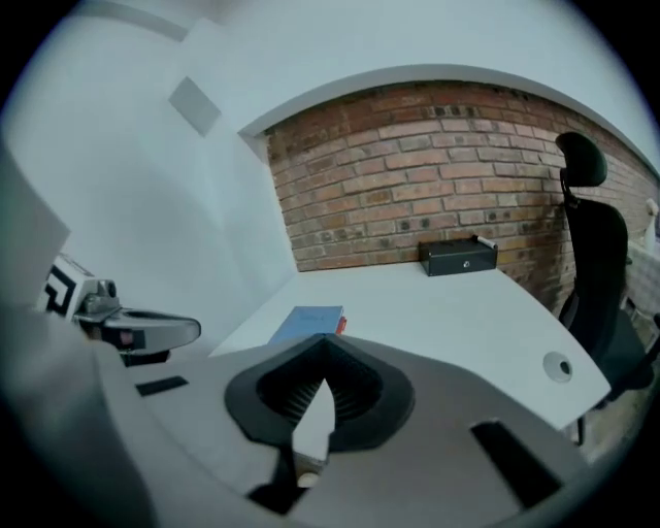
Q: Depth to the spot at column 415, row 169, please. Answer in a sentence.
A: The distance from the camera to the spot at column 415, row 169 is 47.6 cm.
Q: Camera distance of the spot at column 357, row 218? Answer in a sentence.
A: The camera sees the spot at column 357, row 218 at a depth of 59.9 cm.
Q: Distance of the spot at column 306, row 314 from the lens? Answer in a sentence.
A: In camera coordinates, the spot at column 306, row 314 has a depth of 40.1 cm.
Q: the depth at the spot at column 404, row 126? Answer in a sentence.
A: The camera's distance to the spot at column 404, row 126 comes out to 43.0 cm.
Q: Report the depth value at the spot at column 327, row 337. Answer in a sentence.
A: The spot at column 327, row 337 appears at a camera distance of 10.0 cm.
Q: Tell me how far it is between the spot at column 415, row 169 and the spot at column 327, row 163. Answer in a sentence.
A: Going straight from the spot at column 415, row 169 to the spot at column 327, row 163 covers 33.2 cm.
Q: Say the depth of the spot at column 367, row 317. Answer in a sentence.
A: The distance from the camera to the spot at column 367, row 317 is 35.6 cm.
Q: need distance the spot at column 306, row 314 to the spot at column 357, row 218
Answer in a sentence.
A: The segment joining the spot at column 306, row 314 and the spot at column 357, row 218 has a length of 40.6 cm.
